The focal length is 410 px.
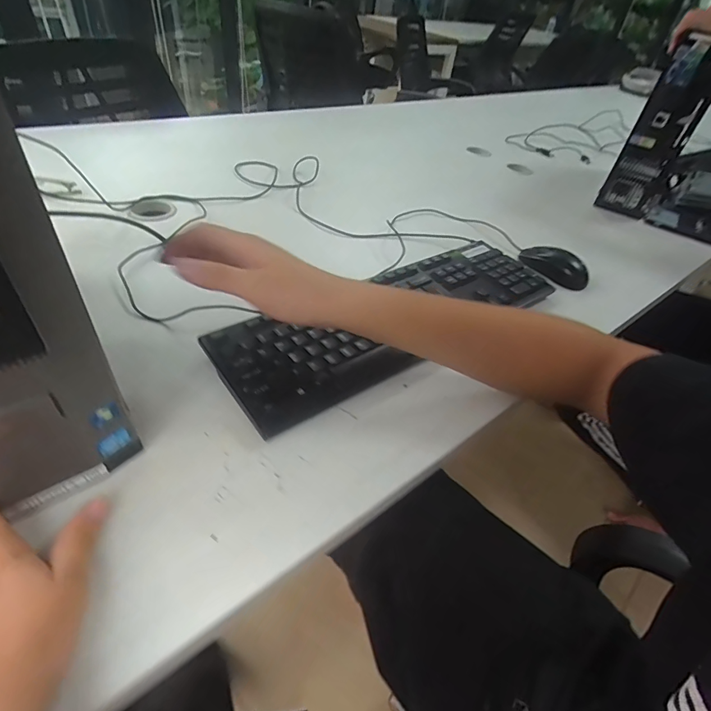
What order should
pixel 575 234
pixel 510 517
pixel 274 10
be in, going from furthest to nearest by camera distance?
pixel 274 10 → pixel 510 517 → pixel 575 234

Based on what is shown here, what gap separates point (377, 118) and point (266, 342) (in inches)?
45.86

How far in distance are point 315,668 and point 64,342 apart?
0.905m

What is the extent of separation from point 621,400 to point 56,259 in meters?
0.388

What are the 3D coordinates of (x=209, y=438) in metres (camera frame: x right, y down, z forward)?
(-0.125, 0.071, 0.353)

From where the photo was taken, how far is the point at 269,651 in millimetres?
859

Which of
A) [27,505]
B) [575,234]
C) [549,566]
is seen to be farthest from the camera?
[575,234]

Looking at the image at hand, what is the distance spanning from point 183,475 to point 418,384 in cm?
23.4

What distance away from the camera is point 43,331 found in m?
0.225

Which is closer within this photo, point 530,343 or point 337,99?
point 530,343

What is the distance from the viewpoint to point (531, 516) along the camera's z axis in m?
1.125

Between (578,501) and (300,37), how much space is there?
176.1 centimetres

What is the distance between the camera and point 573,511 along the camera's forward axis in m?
1.222

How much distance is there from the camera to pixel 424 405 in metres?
0.412

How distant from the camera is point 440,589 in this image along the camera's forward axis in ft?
1.555

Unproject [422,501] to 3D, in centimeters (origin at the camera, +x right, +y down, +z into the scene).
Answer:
(8.4, 18.4, 52.2)

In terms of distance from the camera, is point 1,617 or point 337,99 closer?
point 1,617

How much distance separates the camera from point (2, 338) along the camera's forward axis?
0.212 meters

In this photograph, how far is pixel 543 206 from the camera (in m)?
0.827

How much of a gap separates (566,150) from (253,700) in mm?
1501

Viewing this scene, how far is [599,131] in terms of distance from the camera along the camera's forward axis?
1.275m

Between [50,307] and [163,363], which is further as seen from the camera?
[163,363]

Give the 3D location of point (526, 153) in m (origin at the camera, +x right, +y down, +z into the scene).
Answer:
(0.457, -0.541, 1.108)
